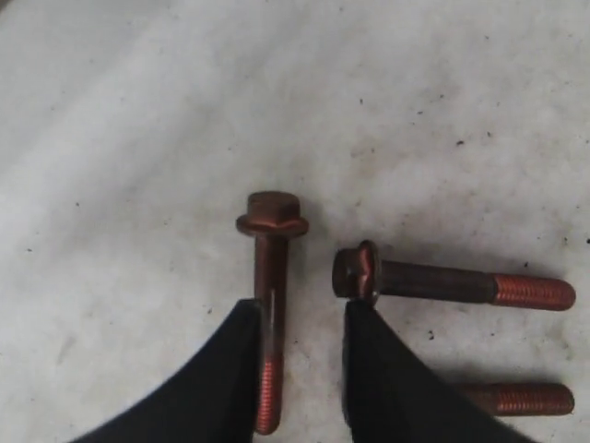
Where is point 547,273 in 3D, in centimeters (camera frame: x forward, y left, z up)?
(14.5, -8.0, -2.3)

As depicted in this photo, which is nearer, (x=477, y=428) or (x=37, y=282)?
(x=477, y=428)

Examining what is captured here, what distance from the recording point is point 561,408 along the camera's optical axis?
5.76 inches

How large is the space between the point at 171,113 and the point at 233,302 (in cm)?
6.0

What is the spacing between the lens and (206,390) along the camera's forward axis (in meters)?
0.074

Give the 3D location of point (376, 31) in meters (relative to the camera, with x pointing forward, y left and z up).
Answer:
(0.129, -0.023, 0.048)

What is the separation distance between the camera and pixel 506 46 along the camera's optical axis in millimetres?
132

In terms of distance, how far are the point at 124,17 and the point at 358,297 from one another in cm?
10.0

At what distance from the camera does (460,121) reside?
135 mm

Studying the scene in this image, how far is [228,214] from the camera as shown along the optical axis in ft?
0.446

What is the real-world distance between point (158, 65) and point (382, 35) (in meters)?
0.063

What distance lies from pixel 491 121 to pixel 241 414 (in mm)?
106

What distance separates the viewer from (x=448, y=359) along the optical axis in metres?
0.149

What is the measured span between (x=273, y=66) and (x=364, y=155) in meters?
0.037

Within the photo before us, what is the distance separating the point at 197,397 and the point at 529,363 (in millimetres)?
124

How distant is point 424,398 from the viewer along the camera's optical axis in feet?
0.236

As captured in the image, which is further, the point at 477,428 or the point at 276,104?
the point at 276,104

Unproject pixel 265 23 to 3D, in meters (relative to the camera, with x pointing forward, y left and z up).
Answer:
(0.127, 0.008, 0.049)

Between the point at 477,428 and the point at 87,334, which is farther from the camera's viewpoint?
the point at 87,334

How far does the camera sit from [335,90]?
131 millimetres

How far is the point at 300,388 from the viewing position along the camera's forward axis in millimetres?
148
